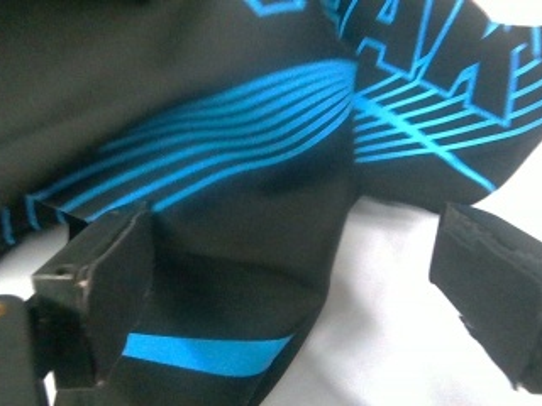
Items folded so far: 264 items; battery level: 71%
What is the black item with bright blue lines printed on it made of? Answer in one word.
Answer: Fabric
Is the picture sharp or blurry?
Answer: Somewhat blurry
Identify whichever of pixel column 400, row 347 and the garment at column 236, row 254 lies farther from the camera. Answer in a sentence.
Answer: In this photo, of pixel column 400, row 347 and the garment at column 236, row 254, the more distant one is pixel column 400, row 347.
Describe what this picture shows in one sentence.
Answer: A close-up of black cloth with bright blue lines and angular patterns lies on a white surface, with dark gripper jaws at the left and right.
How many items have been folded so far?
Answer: So far, 264 items have been folded.
